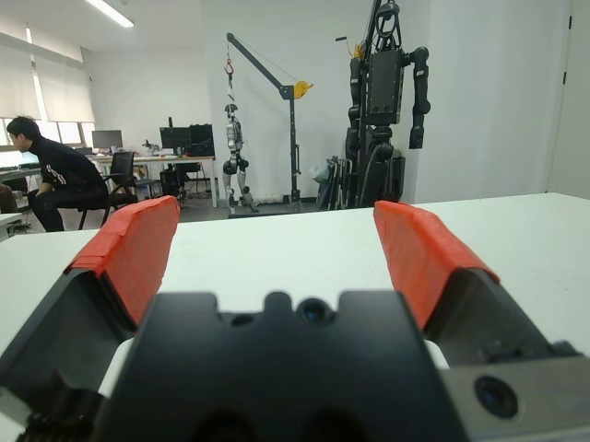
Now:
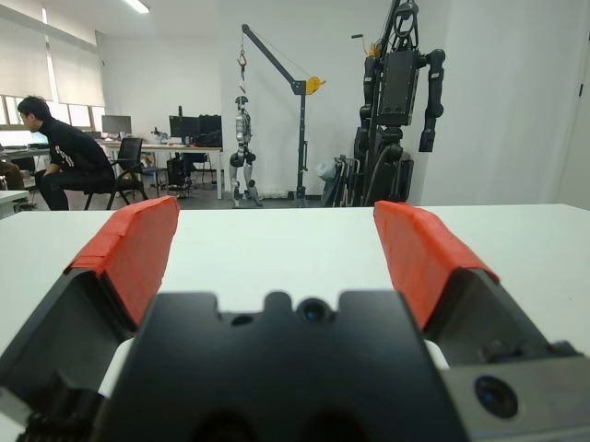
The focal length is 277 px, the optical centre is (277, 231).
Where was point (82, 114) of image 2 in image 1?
[72, 131]
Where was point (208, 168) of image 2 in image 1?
[202, 177]
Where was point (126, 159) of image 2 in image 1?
[119, 174]
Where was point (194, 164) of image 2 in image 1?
[188, 174]
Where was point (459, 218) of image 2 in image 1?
[455, 215]
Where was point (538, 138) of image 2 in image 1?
[526, 128]
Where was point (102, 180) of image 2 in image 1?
[96, 195]
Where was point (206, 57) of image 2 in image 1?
[193, 68]
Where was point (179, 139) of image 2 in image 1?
[171, 150]
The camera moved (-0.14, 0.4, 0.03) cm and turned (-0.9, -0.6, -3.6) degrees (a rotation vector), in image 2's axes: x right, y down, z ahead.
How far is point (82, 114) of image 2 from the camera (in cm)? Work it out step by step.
In image 1: (72, 131)
Lens distortion: small
With the camera's turn undone = (72, 131) rotated by (0.9, 0.6, 3.6) degrees = (82, 114)
Disparity in x = 82 - 82 = 0 px, too small to triangulate
Estimated depth ≈ 433.8 cm
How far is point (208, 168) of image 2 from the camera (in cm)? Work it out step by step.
In image 1: (202, 177)
Lens distortion: small
With the camera's turn undone = (202, 177) rotated by (0.9, 0.6, 3.6) degrees = (209, 168)
Disparity in x = 209 - 208 = 1 px, too small to triangulate
Estimated depth ≈ 443.0 cm
